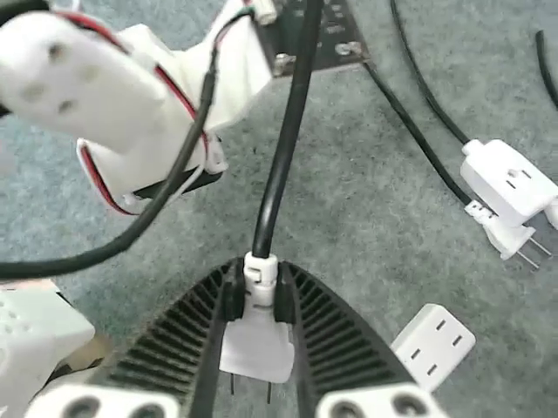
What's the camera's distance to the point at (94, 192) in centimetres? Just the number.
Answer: 27
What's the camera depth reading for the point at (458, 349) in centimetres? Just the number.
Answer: 23
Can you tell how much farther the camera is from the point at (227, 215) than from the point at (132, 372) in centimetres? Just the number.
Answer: 18
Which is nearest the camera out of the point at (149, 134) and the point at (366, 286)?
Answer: point at (149, 134)
